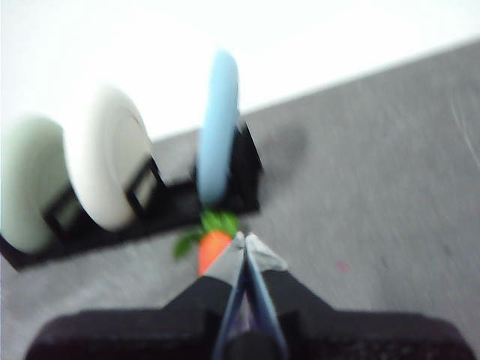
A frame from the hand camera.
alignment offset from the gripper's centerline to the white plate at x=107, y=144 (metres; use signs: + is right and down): -0.164, 0.036
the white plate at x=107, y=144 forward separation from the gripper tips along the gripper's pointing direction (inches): 10.9
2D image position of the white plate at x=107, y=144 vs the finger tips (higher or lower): higher
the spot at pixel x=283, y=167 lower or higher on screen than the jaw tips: higher
